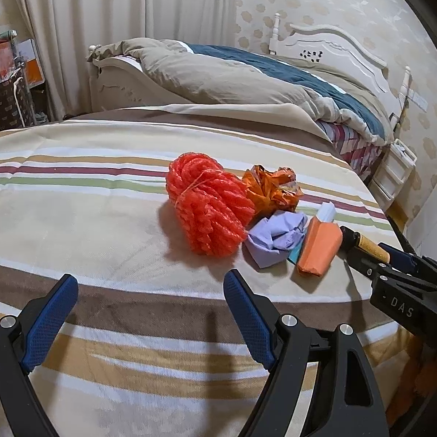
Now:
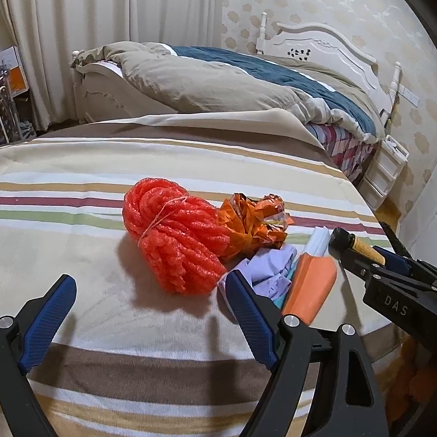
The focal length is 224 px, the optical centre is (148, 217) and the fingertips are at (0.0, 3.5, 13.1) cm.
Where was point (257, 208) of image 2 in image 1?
[274, 176]
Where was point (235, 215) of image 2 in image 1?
[256, 182]
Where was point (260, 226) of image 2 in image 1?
[277, 191]
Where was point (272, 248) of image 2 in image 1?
[287, 211]
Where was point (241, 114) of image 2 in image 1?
[256, 106]
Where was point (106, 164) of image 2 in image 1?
[137, 142]
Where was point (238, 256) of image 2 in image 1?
[258, 215]
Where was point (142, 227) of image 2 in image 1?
[181, 188]
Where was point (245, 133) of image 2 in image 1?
[260, 124]
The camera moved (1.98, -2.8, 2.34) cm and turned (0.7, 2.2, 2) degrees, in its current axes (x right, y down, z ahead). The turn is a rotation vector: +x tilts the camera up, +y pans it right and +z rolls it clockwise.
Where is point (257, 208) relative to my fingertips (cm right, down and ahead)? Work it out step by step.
In image 1: (274, 176)
Lens distortion: too large to triangulate
Estimated depth ≈ 13.7 cm
Right of the camera ≈ 7.3 cm
Down from the camera ≈ -0.6 cm
From the fingertips = (right, down, depth) − fingertips = (7.3, -0.6, 13.7) − (0.0, 3.5, 13.1) = (7.3, -4.1, 0.6) cm
If I closed now, would that point be between the fingertips? no
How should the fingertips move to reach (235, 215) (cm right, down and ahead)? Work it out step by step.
In image 1: (256, 182)
Lens distortion: too large to triangulate
Estimated depth ≈ 14.6 cm
Right of the camera ≈ 6.1 cm
Down from the camera ≈ -0.2 cm
From the fingertips = (right, down, depth) − fingertips = (6.1, -0.2, 14.6) − (0.0, 3.5, 13.1) = (6.1, -3.7, 1.5) cm
If I closed now, would that point be between the fingertips? no
